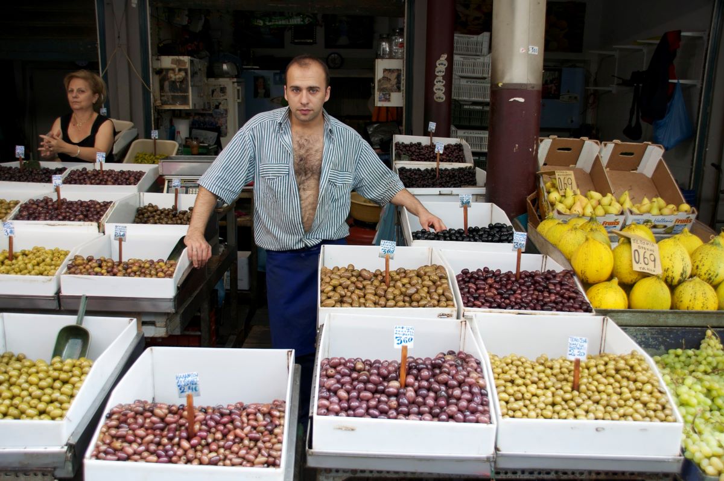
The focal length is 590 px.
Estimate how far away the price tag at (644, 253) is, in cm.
296.5
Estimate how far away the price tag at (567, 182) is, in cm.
420.7
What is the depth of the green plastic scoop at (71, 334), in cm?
243.8
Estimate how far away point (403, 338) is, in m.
2.07
